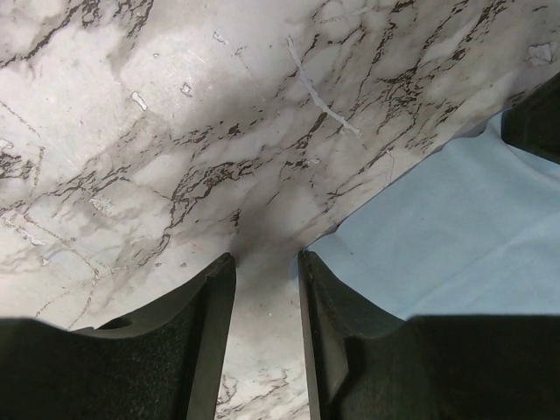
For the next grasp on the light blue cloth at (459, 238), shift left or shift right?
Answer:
Right
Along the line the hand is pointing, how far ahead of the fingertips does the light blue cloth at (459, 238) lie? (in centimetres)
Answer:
Approx. 1.0 cm
